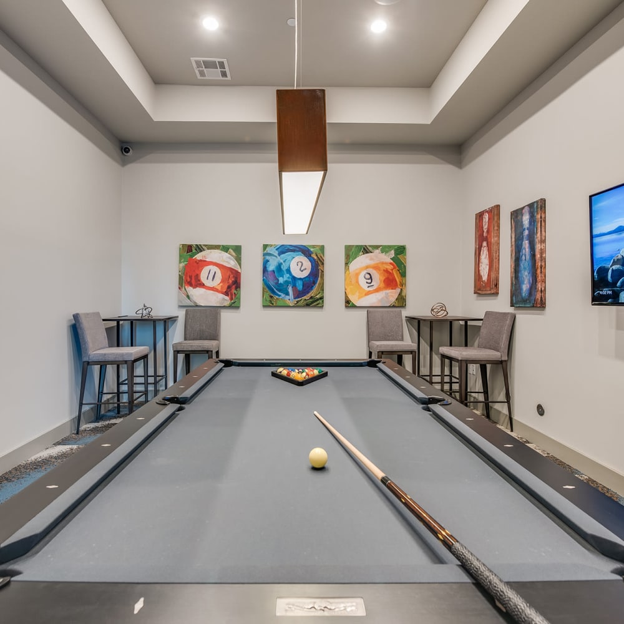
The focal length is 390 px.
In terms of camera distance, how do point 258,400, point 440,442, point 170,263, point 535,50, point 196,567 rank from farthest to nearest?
1. point 170,263
2. point 535,50
3. point 258,400
4. point 440,442
5. point 196,567

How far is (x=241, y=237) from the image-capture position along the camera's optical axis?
458 centimetres

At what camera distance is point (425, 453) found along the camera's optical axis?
1.22m

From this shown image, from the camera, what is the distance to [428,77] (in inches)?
149

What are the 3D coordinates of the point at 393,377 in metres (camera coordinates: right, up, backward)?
(0.47, -0.38, -2.27)

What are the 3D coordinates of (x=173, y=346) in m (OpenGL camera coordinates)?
(-1.42, -0.35, -4.02)

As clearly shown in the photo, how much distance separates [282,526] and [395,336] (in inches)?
147

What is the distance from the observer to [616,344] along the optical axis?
241cm

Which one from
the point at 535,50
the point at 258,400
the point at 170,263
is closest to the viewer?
the point at 258,400

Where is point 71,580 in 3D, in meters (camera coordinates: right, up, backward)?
(-0.39, -0.44, -0.64)

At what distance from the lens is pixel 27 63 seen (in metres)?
2.81

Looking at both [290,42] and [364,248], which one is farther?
[364,248]

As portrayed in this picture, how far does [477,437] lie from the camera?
1.28m

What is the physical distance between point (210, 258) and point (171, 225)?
603mm

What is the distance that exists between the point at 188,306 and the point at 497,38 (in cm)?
373

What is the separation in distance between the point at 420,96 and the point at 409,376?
3.13 metres

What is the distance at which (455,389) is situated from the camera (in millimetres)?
4504

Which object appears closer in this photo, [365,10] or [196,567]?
[196,567]

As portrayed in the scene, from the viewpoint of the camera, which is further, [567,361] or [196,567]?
[567,361]

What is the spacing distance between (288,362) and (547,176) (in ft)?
8.10

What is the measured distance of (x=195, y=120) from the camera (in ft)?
12.8

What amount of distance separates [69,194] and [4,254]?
40.0 inches

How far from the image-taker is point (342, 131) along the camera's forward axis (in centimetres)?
420
